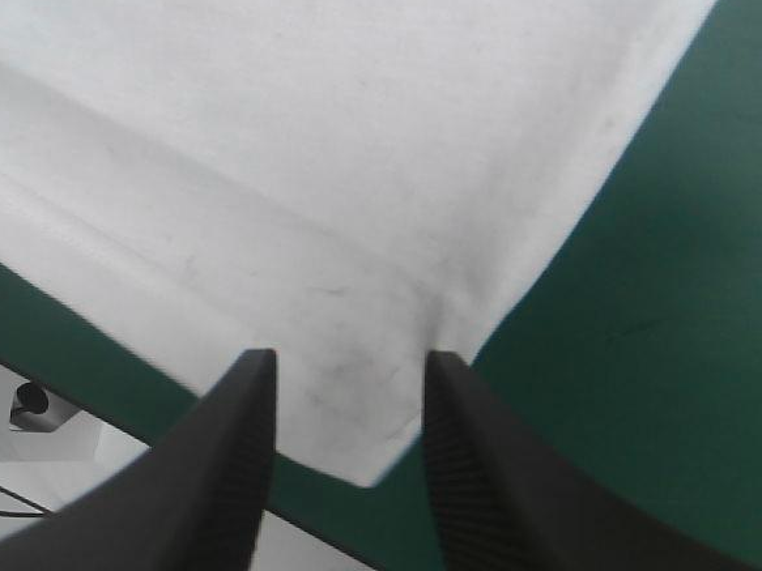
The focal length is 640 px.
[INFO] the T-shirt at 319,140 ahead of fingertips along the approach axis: 4.1 cm
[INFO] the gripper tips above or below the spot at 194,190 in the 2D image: below
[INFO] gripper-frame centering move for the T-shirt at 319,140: left: 0.7 cm and up: 4.0 cm
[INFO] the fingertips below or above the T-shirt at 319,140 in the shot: below
